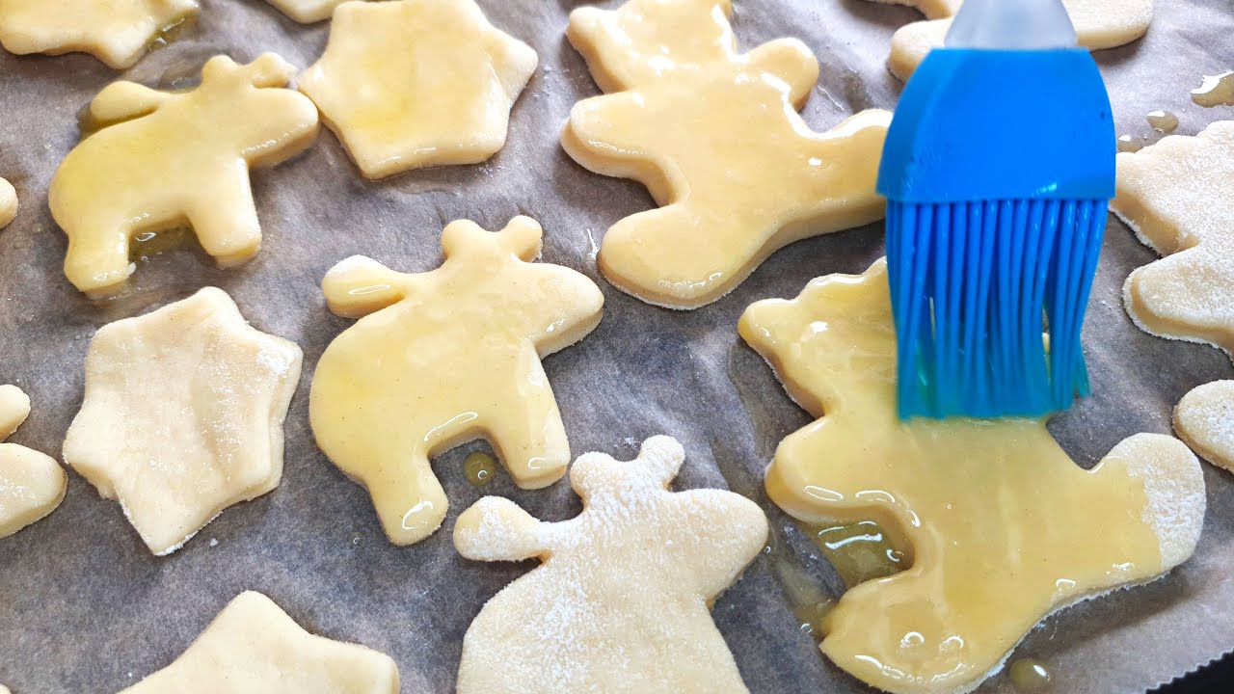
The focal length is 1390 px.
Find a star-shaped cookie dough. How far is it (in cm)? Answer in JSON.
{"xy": [183, 415], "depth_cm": 25.6}
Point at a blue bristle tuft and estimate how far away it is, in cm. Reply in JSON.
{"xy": [991, 304], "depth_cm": 24.5}
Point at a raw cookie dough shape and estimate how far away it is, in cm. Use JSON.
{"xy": [447, 368], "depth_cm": 25.6}
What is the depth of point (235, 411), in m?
0.255
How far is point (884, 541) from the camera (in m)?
0.244
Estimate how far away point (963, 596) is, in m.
0.231
